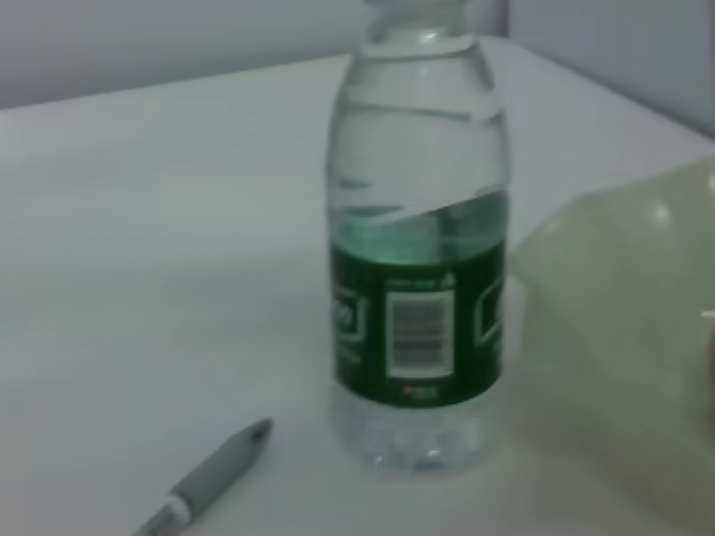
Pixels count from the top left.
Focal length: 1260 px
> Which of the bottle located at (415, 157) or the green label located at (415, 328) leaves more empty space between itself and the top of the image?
the green label
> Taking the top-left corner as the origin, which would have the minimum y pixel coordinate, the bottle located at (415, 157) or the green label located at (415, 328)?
the bottle
